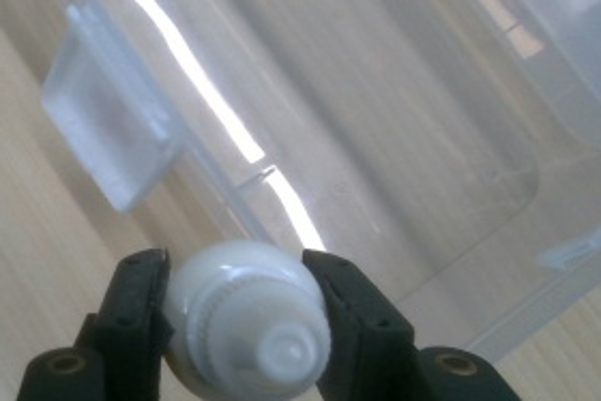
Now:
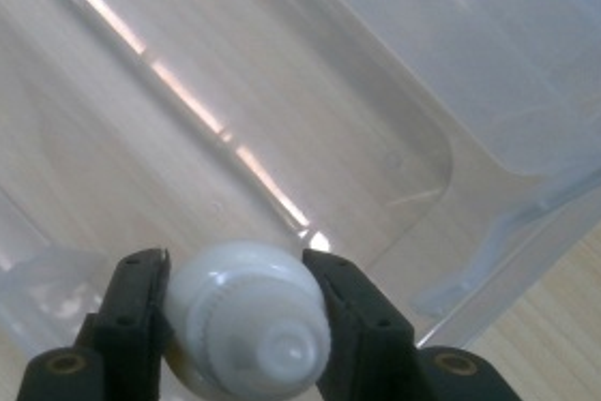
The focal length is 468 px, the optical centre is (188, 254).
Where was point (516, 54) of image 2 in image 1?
[600, 101]
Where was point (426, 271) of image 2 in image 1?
[507, 267]
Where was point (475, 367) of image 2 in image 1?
on the gripper
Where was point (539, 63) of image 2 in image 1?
out of view
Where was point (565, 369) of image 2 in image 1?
out of view
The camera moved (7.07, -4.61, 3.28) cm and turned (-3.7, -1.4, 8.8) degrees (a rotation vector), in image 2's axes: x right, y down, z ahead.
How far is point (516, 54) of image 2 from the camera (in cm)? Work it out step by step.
Same point in image 1: (600, 101)
Lens distortion: small
Without the rotation = (600, 101) rotated by (3.7, 1.4, -8.8) degrees = (601, -3)
Disparity in x = 601 − 516 = 85 px
Pixels from centre = 601 − 188 = 413 px
Depth = (focal length × move right − pixels from centre × move ahead) / disparity = (468 × 7.07 − 413 × 3.28) / 85 = (3308.76 − 1354.64) / 85 = 1954.12 / 85 = 23.0 cm
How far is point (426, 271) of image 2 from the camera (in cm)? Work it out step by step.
Same point in image 1: (507, 267)
Lens distortion: small
Without the rotation = (507, 267) rotated by (3.7, 1.4, -8.8) degrees = (521, 186)
Disparity in x = 521 − 426 = 95 px
Pixels from centre = 521 − 188 = 333 px
Depth = (focal length × move right − pixels from centre × move ahead) / disparity = (468 × 7.07 − 333 × 3.28) / 95 = (3308.76 − 1092.24) / 95 = 2216.52 / 95 = 23.3 cm
